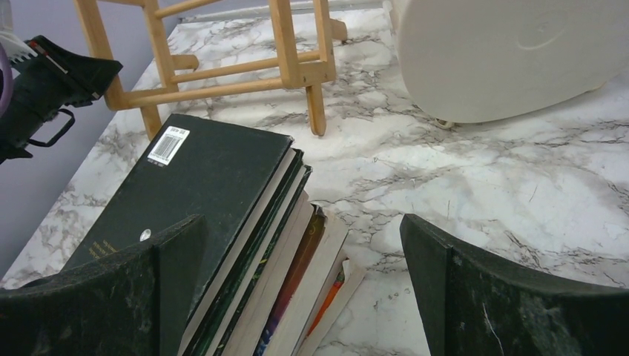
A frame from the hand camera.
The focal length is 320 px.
Prompt: Is pixel (513,199) nearer to the point the photo was taken from than pixel (12,242)?
Response: yes

Prompt: Report the depth value at pixel (400,122).
Response: 429 mm

Prompt: Can you tell how far pixel (524,311) is from the camera?
Response: 62 mm

Prompt: I want to know how far pixel (66,179) is from the camera.
Response: 716 mm

Prompt: Tell me the distance from the viewpoint to pixel (379,33).
Response: 521 mm

